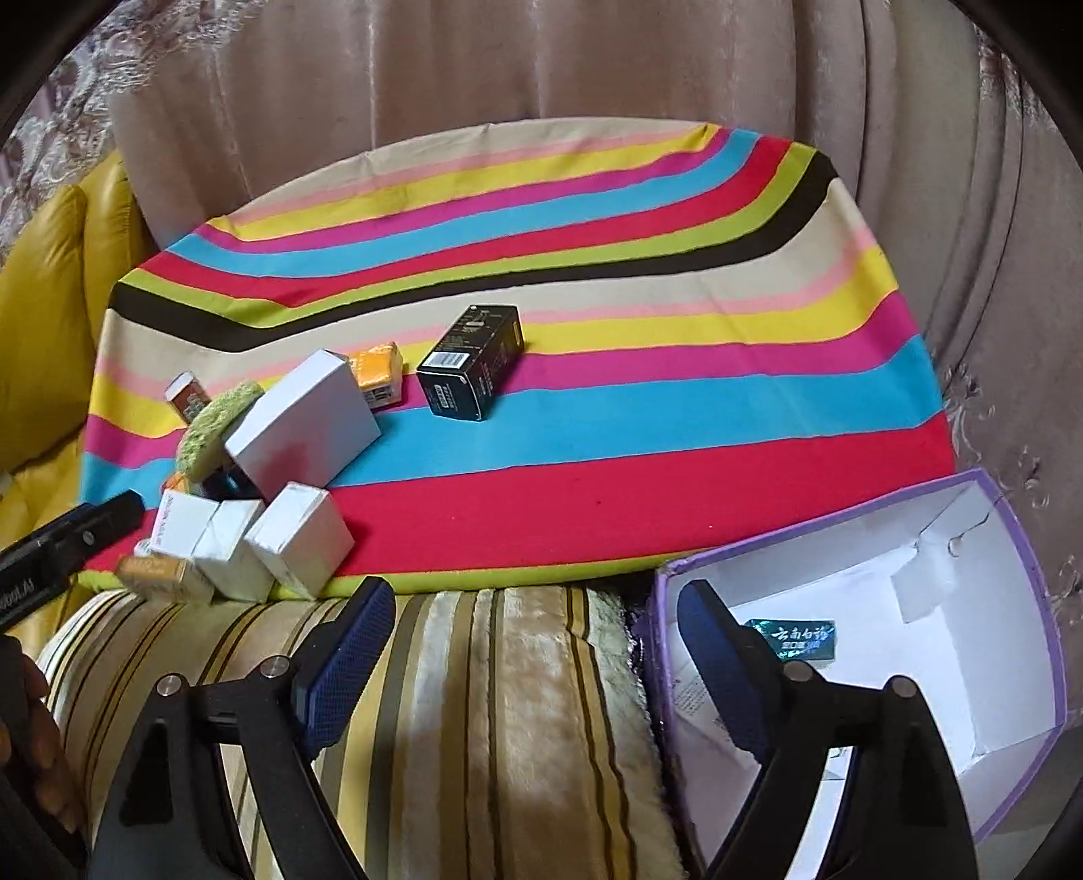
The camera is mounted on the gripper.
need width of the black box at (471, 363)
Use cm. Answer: I'd say 5 cm.
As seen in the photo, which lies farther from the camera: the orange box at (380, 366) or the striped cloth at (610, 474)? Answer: The orange box is farther.
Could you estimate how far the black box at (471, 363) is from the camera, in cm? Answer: I'd estimate 24 cm.
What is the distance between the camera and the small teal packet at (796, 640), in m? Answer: Close to 0.22 m.
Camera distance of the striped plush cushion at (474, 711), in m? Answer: Depth: 0.13 m.
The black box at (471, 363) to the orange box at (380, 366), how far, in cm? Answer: Approximately 8 cm.
